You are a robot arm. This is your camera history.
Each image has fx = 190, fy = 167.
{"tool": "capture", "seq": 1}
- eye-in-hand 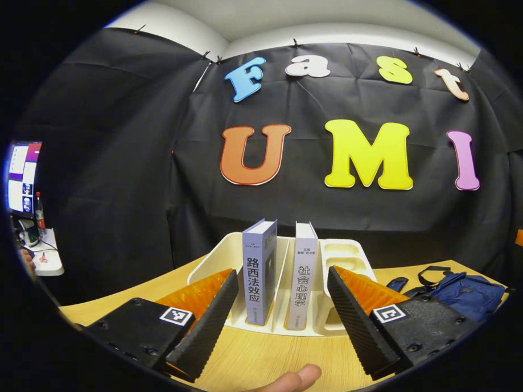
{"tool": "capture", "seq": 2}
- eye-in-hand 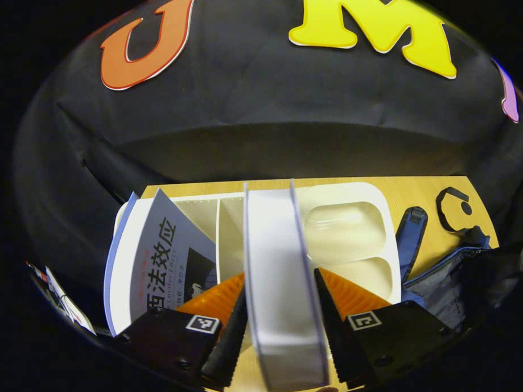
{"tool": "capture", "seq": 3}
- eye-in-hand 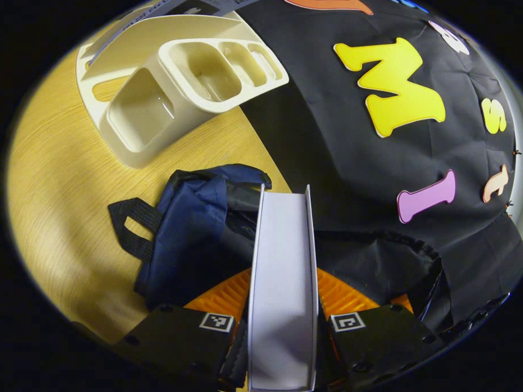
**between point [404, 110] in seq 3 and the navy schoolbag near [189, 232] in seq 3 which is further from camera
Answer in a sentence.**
That's point [404, 110] in seq 3.

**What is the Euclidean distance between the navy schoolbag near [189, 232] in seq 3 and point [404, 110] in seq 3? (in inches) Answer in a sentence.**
It's about 24.9 inches.

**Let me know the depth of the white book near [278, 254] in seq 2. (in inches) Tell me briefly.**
Roughly 5.2 inches.

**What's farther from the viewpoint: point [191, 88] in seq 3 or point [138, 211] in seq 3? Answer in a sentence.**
The more distant is point [138, 211] in seq 3.

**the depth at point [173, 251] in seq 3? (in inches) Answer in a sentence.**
It's about 6.8 inches away.

